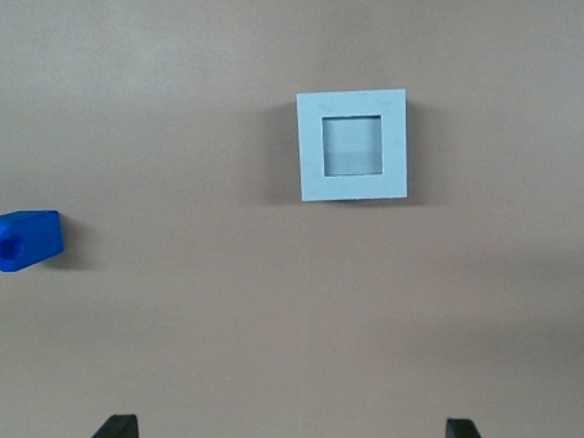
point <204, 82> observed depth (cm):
52.8
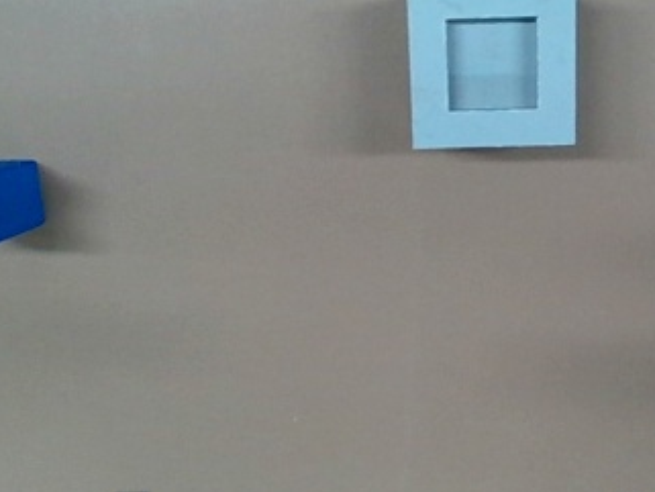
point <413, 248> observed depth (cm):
53.2
